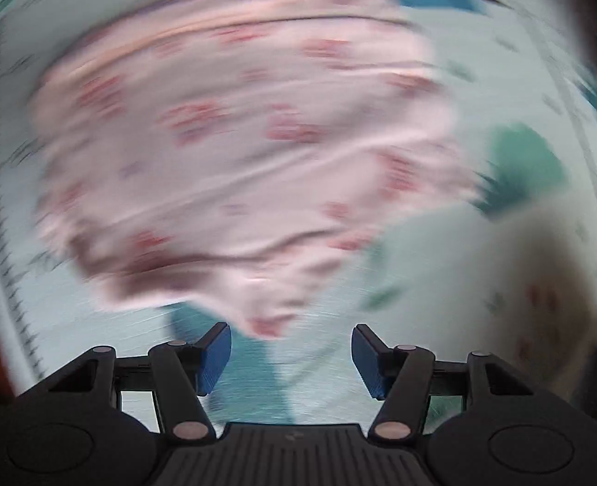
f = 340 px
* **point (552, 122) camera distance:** 38.7 cm.
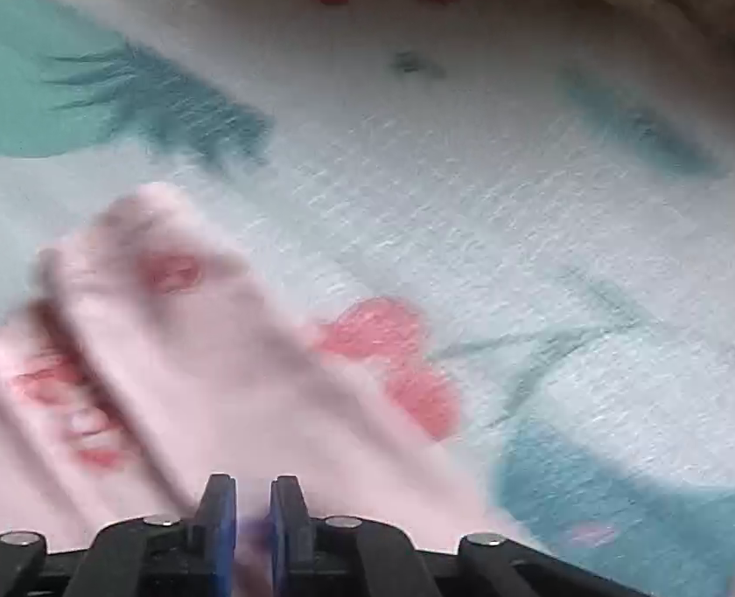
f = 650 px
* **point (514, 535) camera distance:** 17.3 cm.
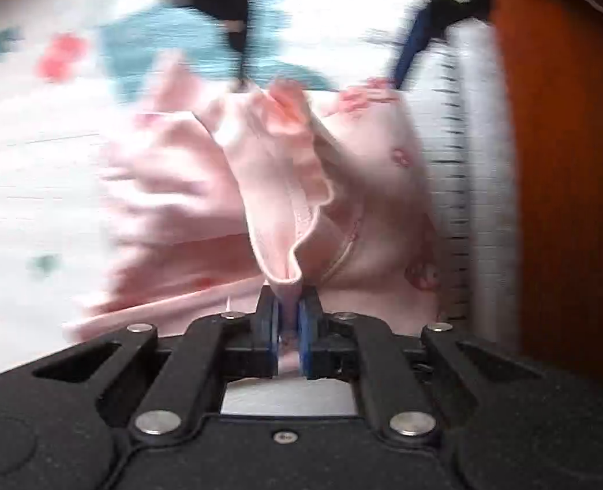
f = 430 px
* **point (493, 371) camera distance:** 8.2 cm.
